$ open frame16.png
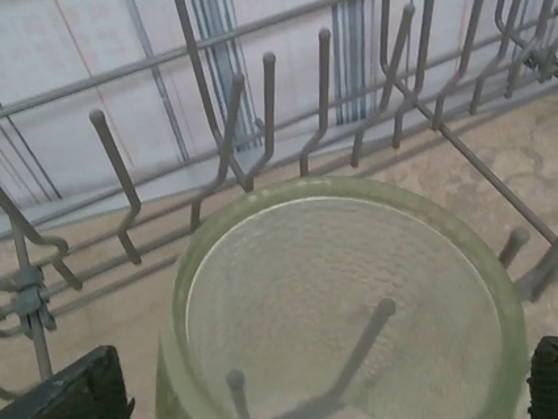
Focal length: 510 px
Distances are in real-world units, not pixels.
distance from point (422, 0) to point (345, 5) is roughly 4.9 centimeters
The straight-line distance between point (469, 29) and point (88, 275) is 27.1 centimeters.
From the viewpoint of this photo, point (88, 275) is 28.1 centimeters away.
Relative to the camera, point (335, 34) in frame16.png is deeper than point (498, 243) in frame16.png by 4.6 centimeters.
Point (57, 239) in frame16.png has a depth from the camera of 29.3 centimeters.
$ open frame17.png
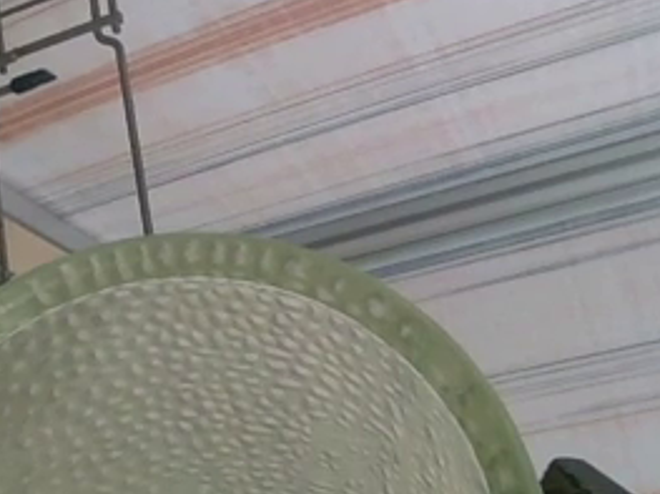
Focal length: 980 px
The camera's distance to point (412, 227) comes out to 82.0 centimeters.
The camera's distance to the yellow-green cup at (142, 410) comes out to 10.5 centimeters.
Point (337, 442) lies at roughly 10.5 centimeters from the camera.
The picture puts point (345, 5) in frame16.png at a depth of 29.8 centimeters.
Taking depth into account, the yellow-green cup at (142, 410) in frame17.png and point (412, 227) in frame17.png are 72.1 centimeters apart.
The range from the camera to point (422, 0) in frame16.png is 30.5 centimeters.
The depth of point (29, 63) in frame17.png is 55.7 centimeters.
